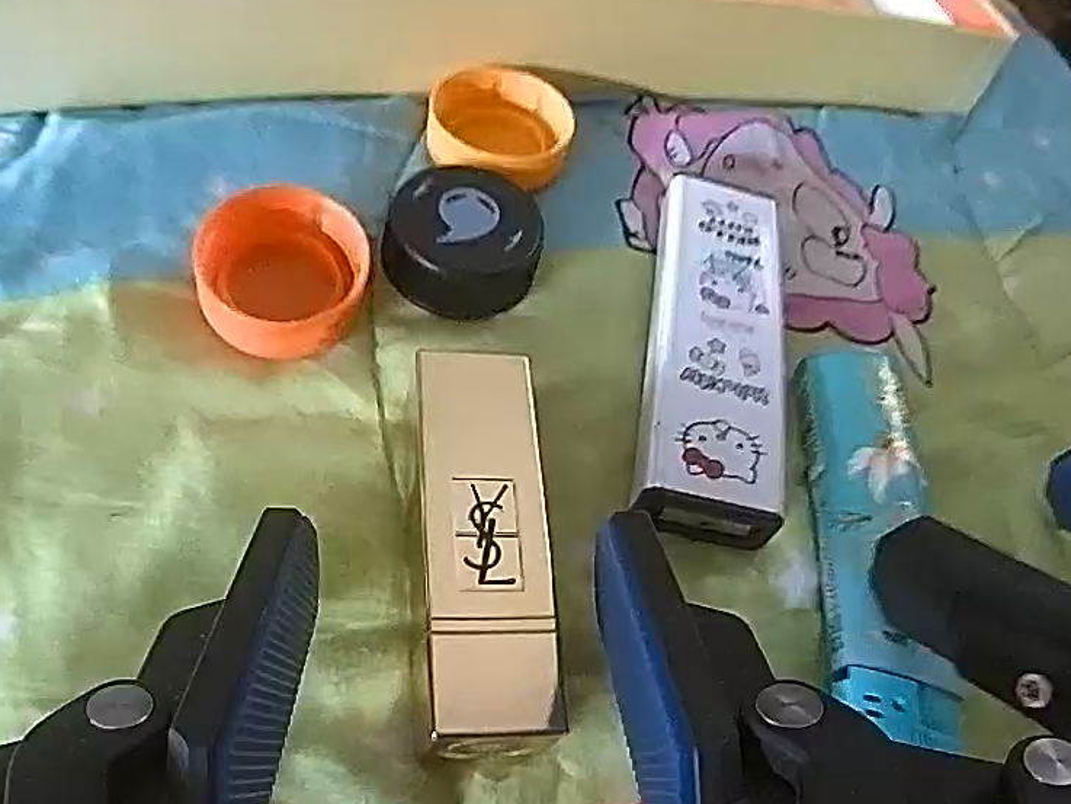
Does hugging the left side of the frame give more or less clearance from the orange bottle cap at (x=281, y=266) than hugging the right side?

Less

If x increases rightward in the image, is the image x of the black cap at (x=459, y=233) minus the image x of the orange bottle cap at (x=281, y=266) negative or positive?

Positive

